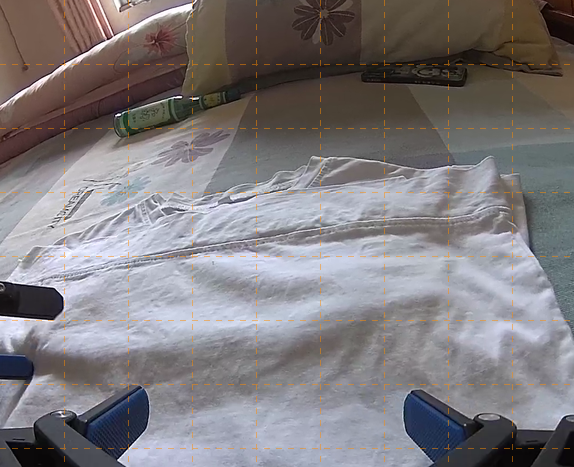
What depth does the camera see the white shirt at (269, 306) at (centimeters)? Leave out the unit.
22.8
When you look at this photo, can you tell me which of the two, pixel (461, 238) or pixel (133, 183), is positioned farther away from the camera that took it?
pixel (133, 183)
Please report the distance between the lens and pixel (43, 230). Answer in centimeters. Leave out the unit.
46.7
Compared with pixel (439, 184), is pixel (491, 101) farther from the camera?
yes
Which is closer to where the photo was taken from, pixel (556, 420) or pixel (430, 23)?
pixel (556, 420)
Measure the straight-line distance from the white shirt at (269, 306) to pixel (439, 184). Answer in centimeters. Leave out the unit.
15.7
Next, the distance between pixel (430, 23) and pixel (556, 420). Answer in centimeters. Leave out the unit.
60.8
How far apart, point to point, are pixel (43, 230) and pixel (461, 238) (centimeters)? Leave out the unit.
49.3
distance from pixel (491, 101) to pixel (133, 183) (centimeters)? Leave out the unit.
46.8
